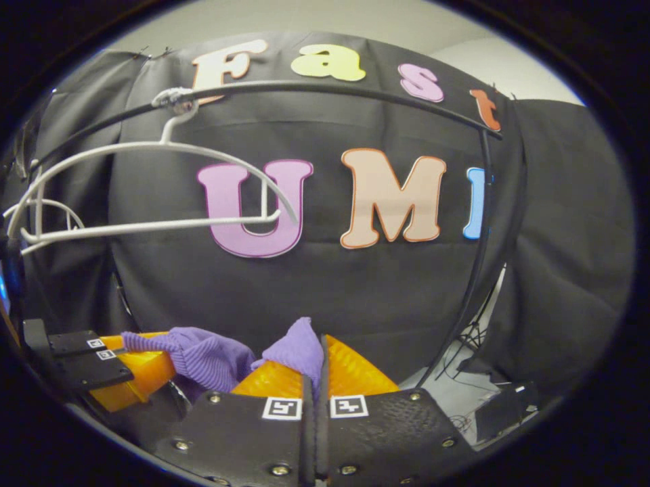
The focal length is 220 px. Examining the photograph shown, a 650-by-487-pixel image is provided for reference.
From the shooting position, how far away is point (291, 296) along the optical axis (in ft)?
1.969

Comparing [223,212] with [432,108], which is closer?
[432,108]

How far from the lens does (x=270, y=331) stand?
0.614 meters

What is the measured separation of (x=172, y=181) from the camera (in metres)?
0.467

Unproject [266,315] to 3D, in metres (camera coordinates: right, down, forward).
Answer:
(-0.175, 0.247, 0.601)

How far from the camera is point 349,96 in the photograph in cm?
49.9

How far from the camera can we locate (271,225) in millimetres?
555

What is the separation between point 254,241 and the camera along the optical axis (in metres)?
0.553

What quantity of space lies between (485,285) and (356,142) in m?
0.881

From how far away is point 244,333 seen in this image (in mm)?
600

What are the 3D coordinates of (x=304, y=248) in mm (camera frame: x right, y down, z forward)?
(-55, 15, 574)

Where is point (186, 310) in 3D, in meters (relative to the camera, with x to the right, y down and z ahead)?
(-0.430, 0.235, 0.542)

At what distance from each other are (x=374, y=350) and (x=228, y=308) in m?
0.541

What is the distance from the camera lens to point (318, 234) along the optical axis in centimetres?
56.9

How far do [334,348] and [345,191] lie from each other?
496 millimetres

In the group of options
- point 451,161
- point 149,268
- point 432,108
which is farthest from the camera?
point 451,161

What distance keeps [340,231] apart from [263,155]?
0.311m

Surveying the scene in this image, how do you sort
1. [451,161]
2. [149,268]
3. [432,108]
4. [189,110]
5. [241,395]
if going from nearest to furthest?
[241,395]
[189,110]
[432,108]
[149,268]
[451,161]

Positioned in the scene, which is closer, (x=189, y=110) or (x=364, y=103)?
(x=189, y=110)

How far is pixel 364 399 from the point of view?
0.061 meters

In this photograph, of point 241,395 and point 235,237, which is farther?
point 235,237

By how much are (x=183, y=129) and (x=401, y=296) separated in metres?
0.898

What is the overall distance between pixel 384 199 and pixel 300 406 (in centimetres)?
57.0
